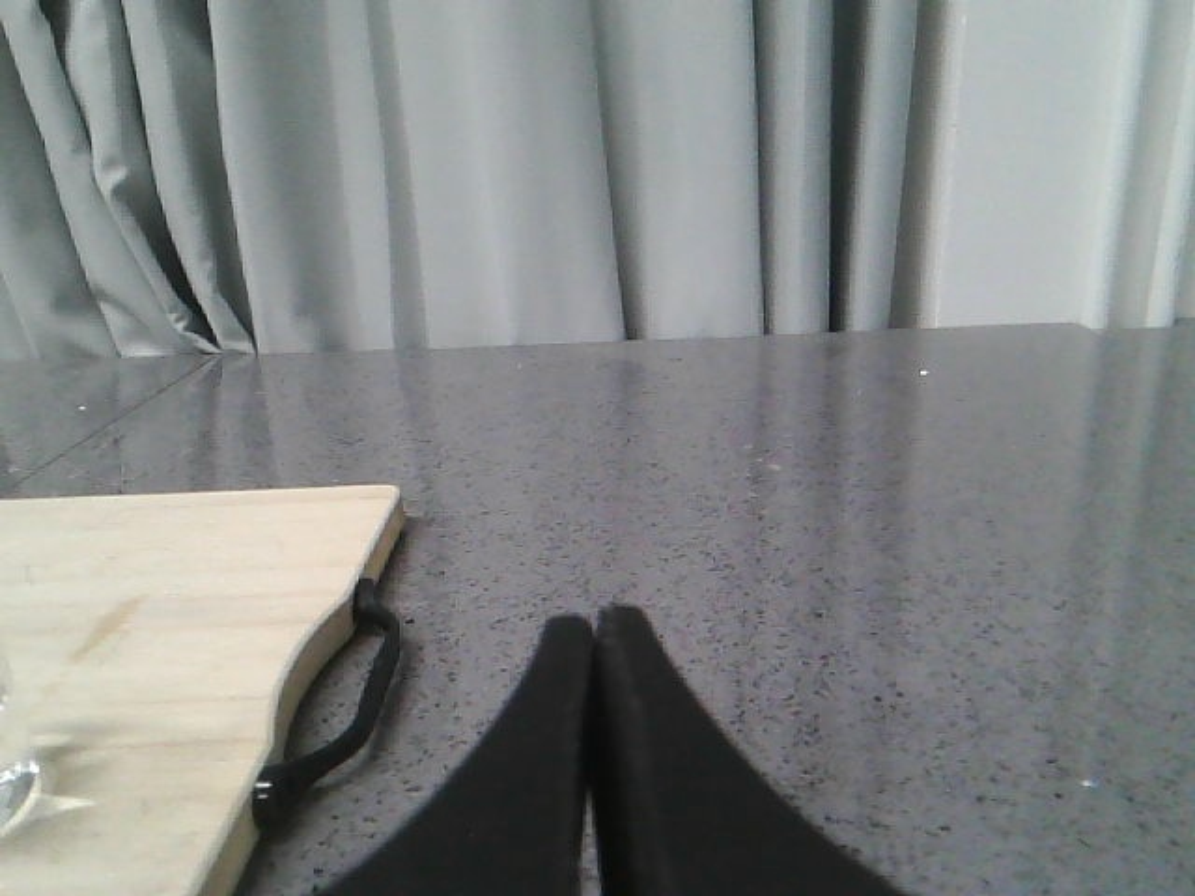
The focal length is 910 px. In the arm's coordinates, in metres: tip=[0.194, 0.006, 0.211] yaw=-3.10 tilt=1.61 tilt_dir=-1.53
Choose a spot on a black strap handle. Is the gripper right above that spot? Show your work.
Black strap handle: at (284, 783)
Spot straight below the gripper: below the image
Gap right in the image ≈ -0.084 m
Gap up in the image ≈ 0.097 m
Image right, in the arm's axes = (cos(yaw), sin(yaw)) = (cos(-3.10), sin(-3.10)) = (-0.999, -0.042)
Image up, in the arm's axes = (-sin(yaw), cos(yaw)) = (0.042, -0.999)
Move = gap right × image right + gap up × image up = -0.084 × (-0.999, -0.042) + 0.097 × (0.042, -0.999) = (0.088, -0.093) m
New position = tip + move = (0.194, 0.006) + (0.088, -0.093) = (0.282, -0.087) m
Length of the move = √(0.088² + (-0.093)²) = 0.128 m
Lined up (within 0.02 m)? 0.128 ≥ 0.02, so no
